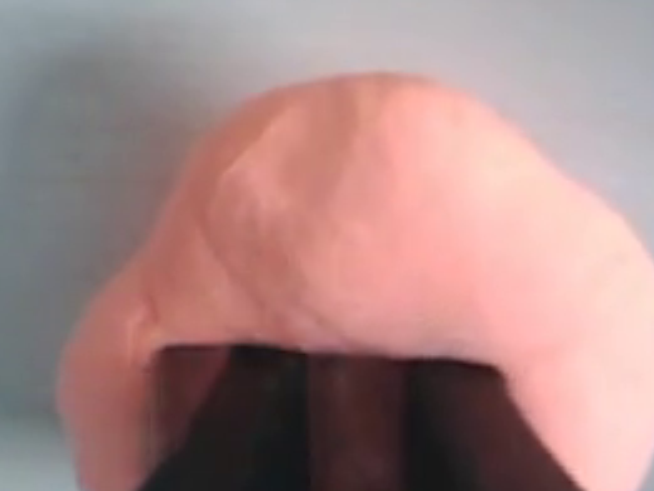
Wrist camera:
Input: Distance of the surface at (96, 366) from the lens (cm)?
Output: 11.9
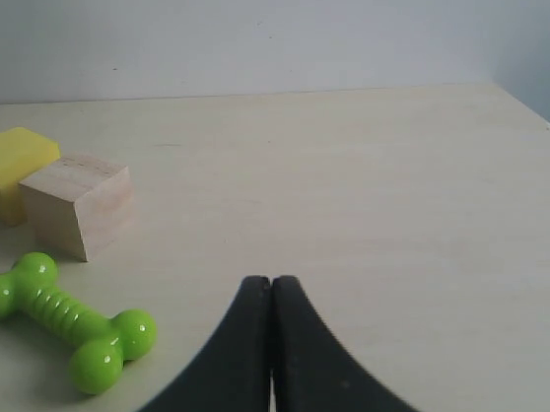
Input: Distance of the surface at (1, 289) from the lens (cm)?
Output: 33.3
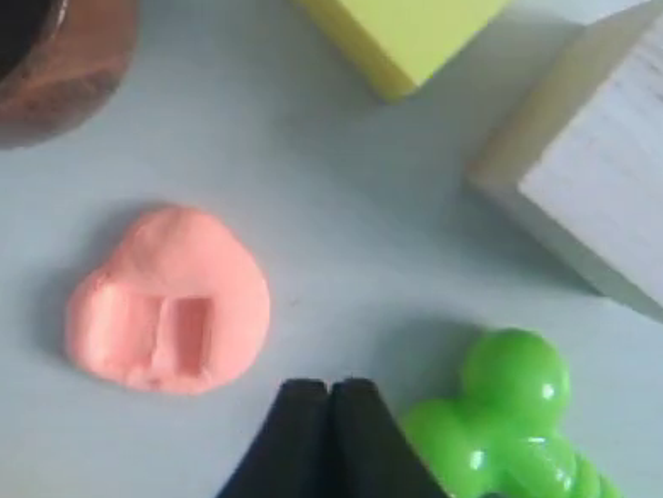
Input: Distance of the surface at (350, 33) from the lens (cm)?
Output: 22.0
